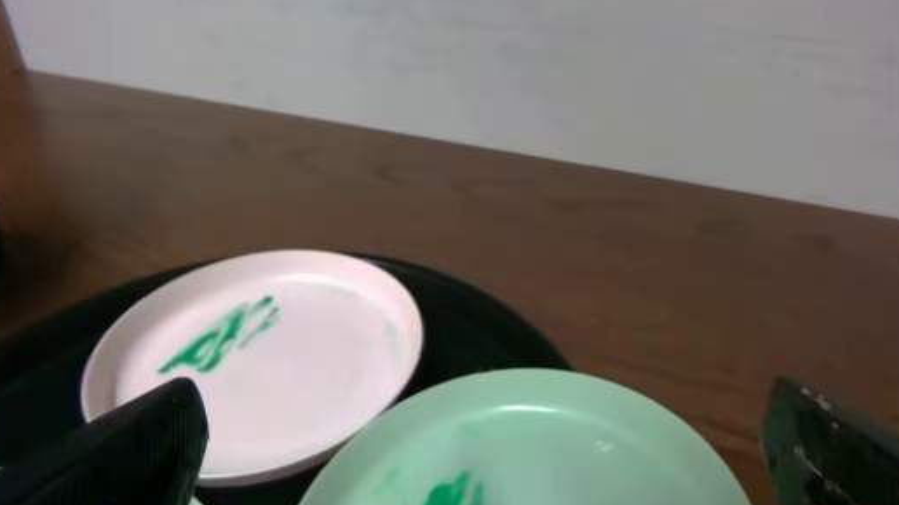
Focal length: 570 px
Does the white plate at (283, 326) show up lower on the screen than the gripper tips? No
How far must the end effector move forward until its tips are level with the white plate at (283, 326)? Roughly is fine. 9 inches
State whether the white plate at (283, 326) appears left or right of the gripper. Left
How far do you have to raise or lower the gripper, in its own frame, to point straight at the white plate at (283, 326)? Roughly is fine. Down: 6 inches
